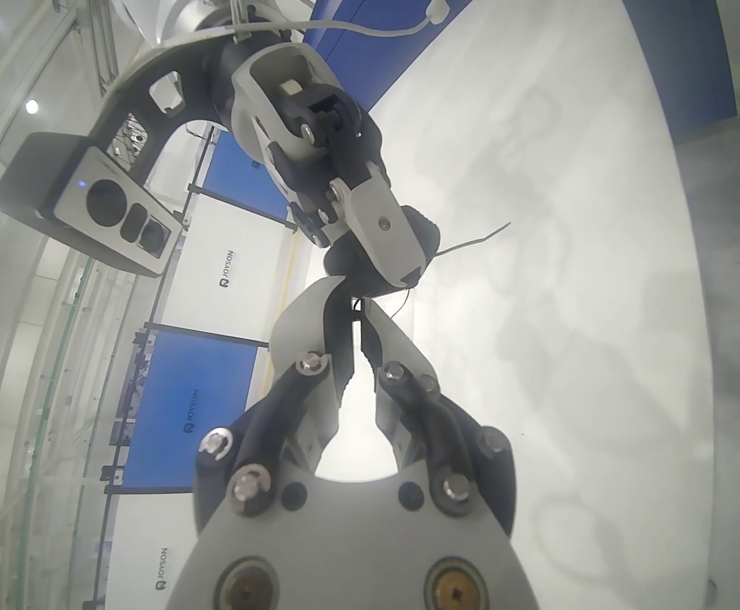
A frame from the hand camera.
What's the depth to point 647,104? approximately 0.169 m
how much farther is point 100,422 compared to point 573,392 approximately 3.659 m
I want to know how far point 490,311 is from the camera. approximately 0.242 m
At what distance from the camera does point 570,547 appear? approximately 0.151 m
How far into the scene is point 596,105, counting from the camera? approximately 0.200 m
